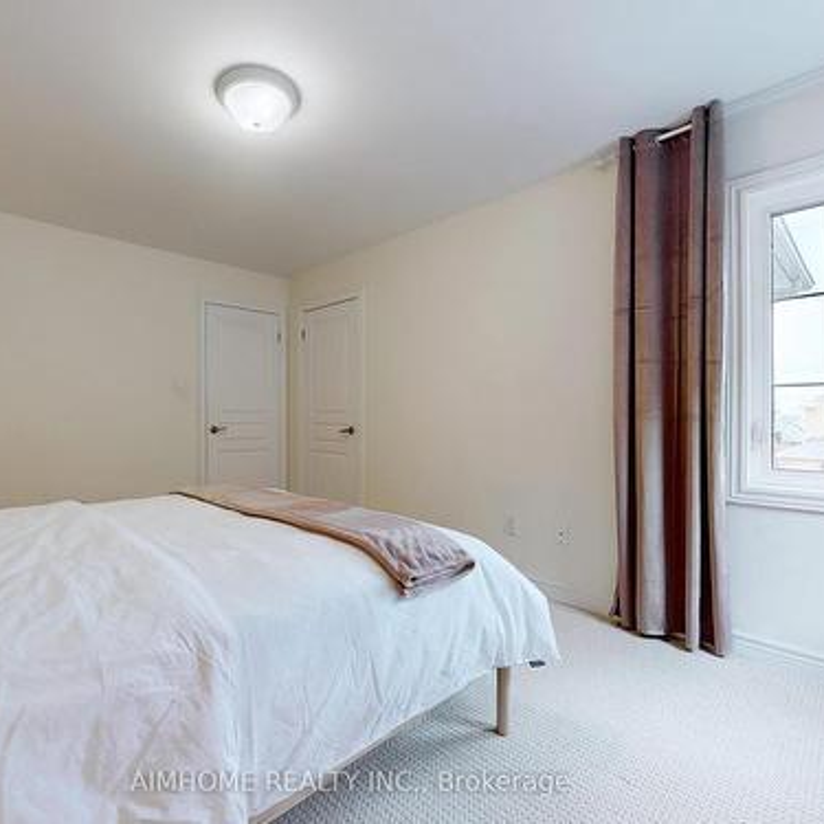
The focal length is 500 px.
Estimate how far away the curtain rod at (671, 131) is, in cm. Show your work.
Edge pixels: (654, 139), (693, 125)
True span: about 18.3 cm
Span in the image = sqrt((693 - 654)^2 + (139 - 125)^2) = 41 px
Depth = focal length * true span / span in the image = 500 * 18.3 / 41 = 223.2 cm
